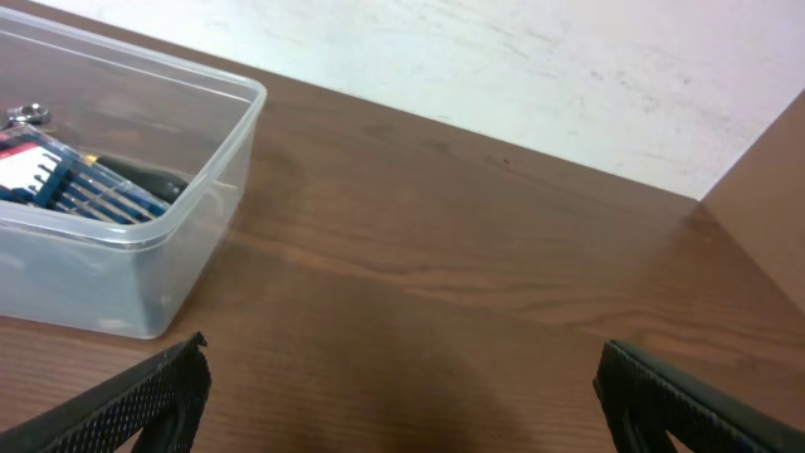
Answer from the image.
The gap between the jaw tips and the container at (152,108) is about 0.32 meters.
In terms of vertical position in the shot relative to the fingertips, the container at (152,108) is further up.
